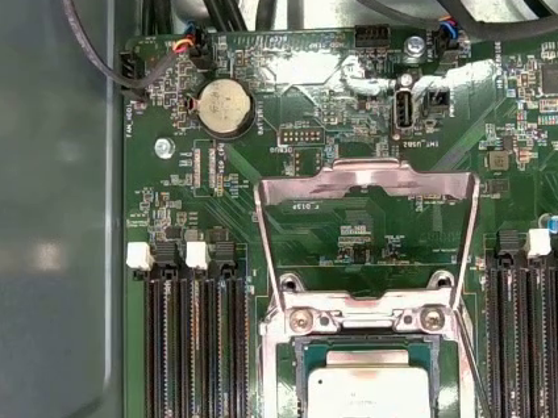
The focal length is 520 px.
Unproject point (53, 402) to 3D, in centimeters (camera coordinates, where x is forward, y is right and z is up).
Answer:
(15.9, -6.6, -5.8)

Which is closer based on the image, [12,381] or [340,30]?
[12,381]

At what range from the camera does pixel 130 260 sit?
0.597 ft

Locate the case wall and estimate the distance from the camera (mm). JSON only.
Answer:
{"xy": [5, 228], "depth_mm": 142}

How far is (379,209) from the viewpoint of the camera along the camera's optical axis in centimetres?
18.8

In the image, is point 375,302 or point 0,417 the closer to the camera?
point 0,417

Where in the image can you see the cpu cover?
(367, 171)

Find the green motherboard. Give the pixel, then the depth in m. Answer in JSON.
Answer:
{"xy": [546, 159], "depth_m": 0.181}

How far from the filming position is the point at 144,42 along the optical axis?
20.6 centimetres

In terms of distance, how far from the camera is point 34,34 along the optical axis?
0.16 metres

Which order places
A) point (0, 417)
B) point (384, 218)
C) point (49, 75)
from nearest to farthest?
point (0, 417), point (49, 75), point (384, 218)

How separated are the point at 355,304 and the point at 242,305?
41mm

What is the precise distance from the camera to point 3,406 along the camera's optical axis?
0.454ft

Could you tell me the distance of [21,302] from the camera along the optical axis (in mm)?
147

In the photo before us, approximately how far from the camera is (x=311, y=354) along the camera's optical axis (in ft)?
0.60

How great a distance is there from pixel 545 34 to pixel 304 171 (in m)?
0.10

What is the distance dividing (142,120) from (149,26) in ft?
0.14

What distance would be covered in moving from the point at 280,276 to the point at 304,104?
0.211 ft

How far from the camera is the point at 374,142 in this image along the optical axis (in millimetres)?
190

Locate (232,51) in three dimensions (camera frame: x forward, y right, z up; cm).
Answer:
(20.1, -1.7, 5.9)
